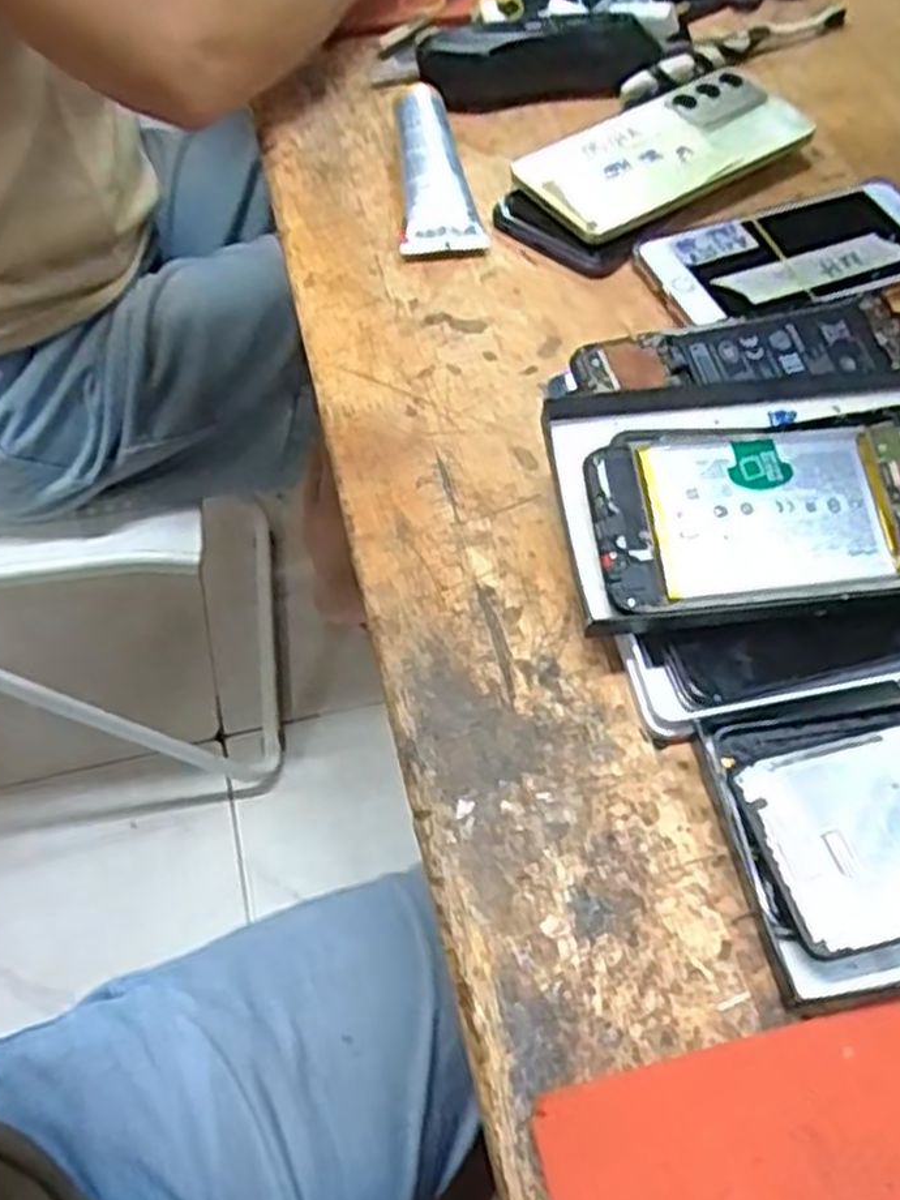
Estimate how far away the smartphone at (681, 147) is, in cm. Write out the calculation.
Edges: (545, 211), (789, 101)
True size parallel to the image plane ~ 14.6 cm
Apparent size = sqrt((789 - 545)**2 + (211 - 101)**2) = 268 px
Focal length ~ 960 px
Distance = focal length * true size / apparent size = 960 * 14.6 / 268 = 52.3 cm
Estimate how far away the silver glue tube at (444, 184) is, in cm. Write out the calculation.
Edges: (429, 85), (442, 257)
True size parallel to the image plane ~ 9.4 cm
Apparent size = sqrt((442 - 429)**2 + (257 - 85)**2) = 172 px
Distance = focal length * true size / apparent size = 960 * 9.4 / 172 = 52.5 cm
